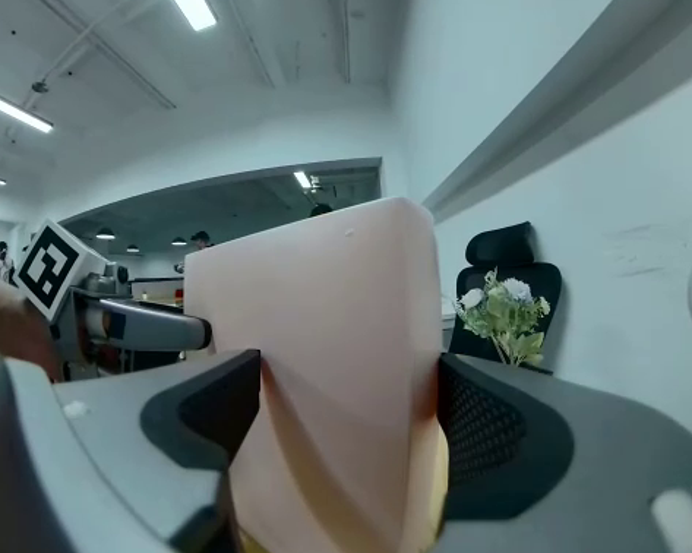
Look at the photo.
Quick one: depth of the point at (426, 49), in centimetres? 86.5
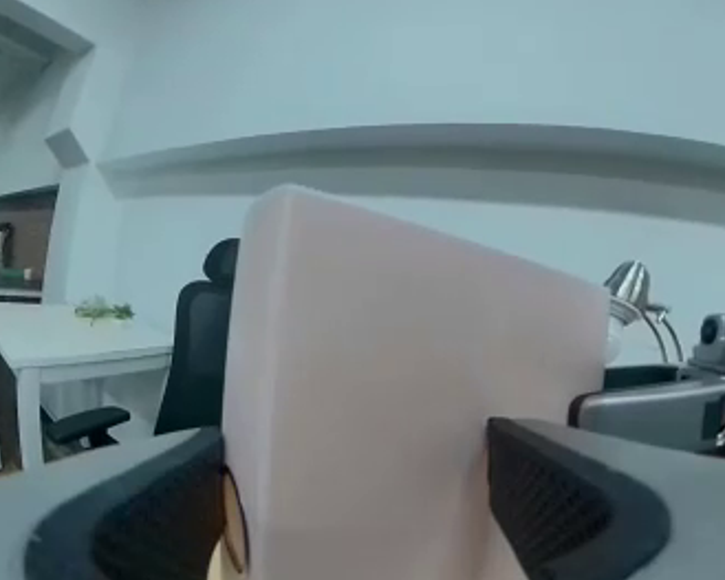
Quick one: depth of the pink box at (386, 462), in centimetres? 8.3
